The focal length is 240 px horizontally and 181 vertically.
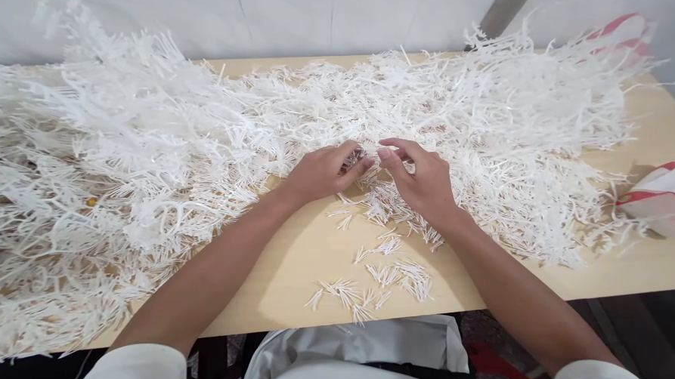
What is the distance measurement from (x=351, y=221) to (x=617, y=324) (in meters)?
1.57

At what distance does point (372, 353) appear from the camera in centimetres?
32.5

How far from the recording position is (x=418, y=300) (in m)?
0.29

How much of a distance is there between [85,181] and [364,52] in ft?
1.81

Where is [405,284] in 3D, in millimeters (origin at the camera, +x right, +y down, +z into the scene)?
(86, 162, 301)

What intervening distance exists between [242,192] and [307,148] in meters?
0.12

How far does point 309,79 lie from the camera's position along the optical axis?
0.44 meters

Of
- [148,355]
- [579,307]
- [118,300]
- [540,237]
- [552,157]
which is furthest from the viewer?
[579,307]

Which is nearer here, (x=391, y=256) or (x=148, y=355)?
(x=148, y=355)

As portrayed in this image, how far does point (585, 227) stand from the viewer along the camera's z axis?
354mm

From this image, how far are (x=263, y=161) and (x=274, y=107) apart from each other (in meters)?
0.10

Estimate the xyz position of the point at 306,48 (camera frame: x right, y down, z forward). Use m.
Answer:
(-0.062, -0.367, 0.485)

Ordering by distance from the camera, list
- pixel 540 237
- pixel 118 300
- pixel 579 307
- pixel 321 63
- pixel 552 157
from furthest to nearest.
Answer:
pixel 579 307 > pixel 321 63 > pixel 552 157 > pixel 540 237 > pixel 118 300

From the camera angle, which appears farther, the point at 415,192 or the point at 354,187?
the point at 354,187

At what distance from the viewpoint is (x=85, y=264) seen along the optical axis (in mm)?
307

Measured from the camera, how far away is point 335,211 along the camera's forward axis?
1.121 feet

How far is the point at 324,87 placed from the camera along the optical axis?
43.1 centimetres

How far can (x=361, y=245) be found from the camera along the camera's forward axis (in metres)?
0.32

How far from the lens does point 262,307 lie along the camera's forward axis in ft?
0.95

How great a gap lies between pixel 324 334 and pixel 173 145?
39.7 cm

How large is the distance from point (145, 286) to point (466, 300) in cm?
40.4

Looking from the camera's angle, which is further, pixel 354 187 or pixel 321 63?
pixel 321 63

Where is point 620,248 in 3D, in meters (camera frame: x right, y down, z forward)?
(0.385, 0.107, 0.328)
